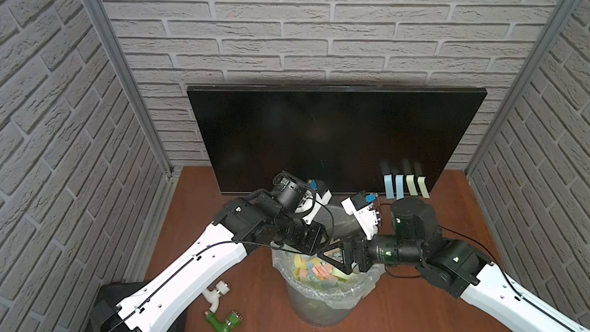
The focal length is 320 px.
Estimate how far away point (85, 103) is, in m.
0.788
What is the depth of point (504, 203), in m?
1.062
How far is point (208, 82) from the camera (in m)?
0.983
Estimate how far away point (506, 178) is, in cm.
105.6
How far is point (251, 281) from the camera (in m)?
0.938
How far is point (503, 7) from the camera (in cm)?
81.9
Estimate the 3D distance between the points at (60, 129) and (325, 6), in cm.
69.8
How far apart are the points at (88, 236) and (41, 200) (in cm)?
17.4
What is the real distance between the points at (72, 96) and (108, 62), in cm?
20.8
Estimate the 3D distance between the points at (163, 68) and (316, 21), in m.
0.473
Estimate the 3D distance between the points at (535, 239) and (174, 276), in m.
0.978
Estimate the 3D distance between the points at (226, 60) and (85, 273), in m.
0.691
